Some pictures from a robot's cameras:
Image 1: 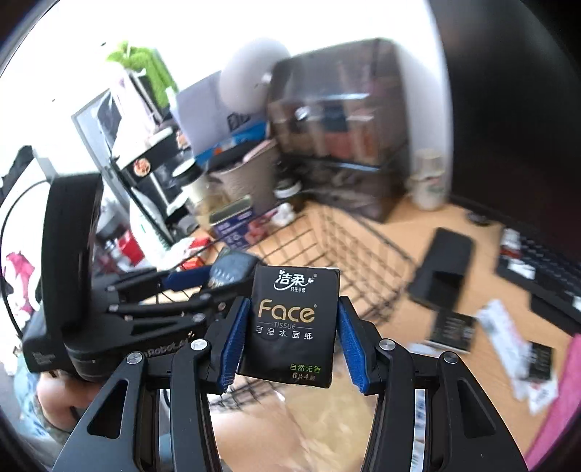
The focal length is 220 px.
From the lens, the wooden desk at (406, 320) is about 25.5 centimeters away.
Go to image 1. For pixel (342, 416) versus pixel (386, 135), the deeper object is pixel (386, 135).
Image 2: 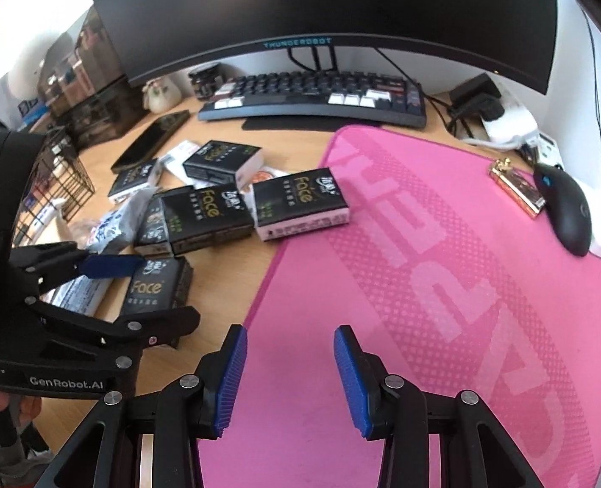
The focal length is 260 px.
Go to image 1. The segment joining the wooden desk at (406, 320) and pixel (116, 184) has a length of 333.4 centimeters.
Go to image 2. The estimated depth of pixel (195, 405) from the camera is 6.6 centimeters.
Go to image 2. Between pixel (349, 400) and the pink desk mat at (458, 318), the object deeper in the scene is the pink desk mat at (458, 318).
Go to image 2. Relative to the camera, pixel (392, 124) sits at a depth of 27.6 centimeters.
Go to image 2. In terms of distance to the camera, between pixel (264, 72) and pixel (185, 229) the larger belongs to pixel (264, 72).
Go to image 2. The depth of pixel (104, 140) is 42.2 centimeters.
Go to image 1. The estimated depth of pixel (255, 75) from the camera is 37.1 centimeters.
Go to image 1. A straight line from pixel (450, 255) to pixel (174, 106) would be 53.6 centimeters long.
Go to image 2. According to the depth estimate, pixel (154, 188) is 23.9 centimeters from the camera.
